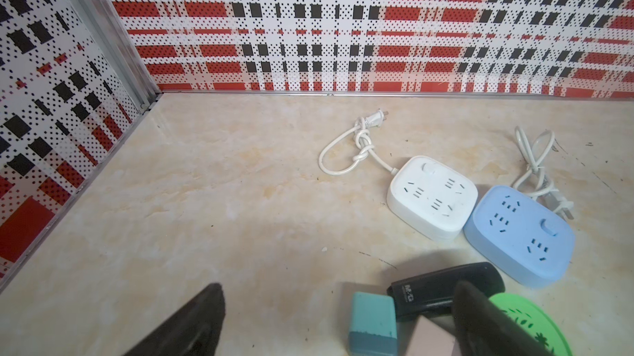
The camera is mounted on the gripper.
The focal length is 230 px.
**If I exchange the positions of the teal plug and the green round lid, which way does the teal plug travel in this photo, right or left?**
right

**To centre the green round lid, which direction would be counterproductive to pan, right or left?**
left

